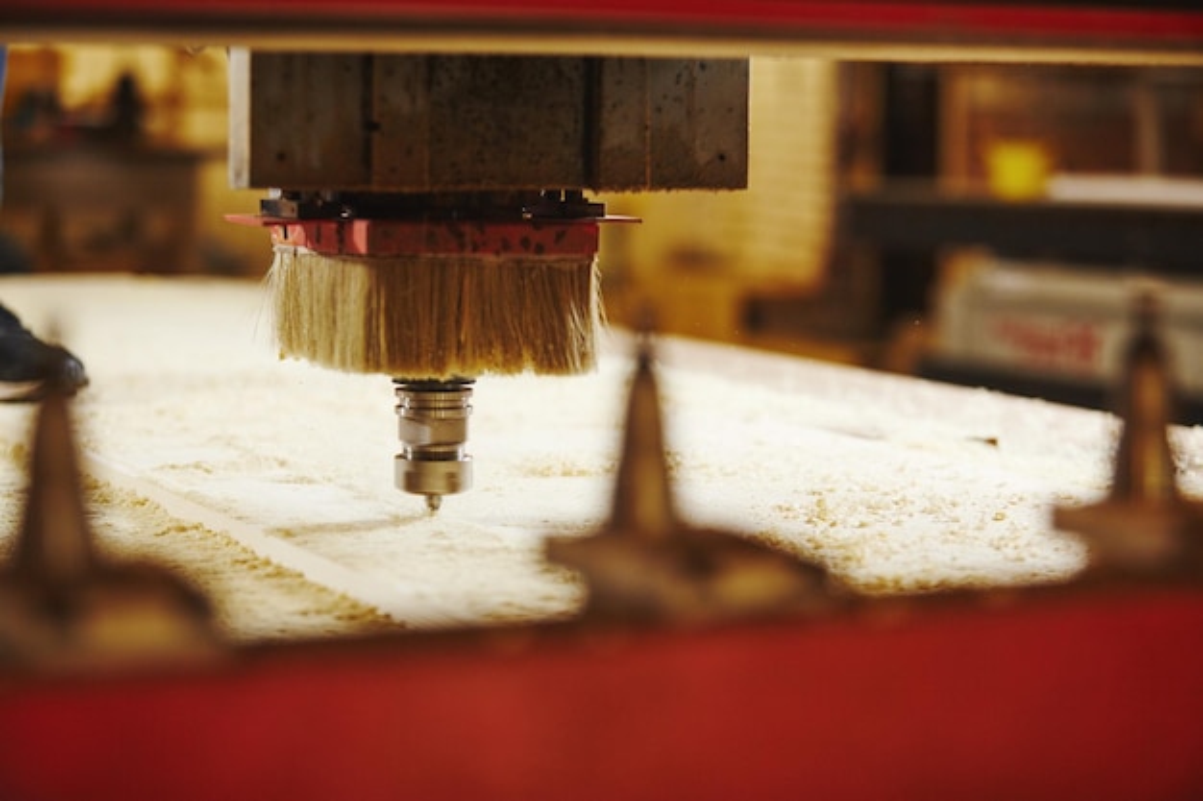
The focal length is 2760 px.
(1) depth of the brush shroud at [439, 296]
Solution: 66.2 in
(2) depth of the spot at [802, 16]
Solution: 54.0 in
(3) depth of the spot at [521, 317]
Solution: 66.9 in
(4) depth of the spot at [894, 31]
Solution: 54.9 in
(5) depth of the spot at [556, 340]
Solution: 67.4 in
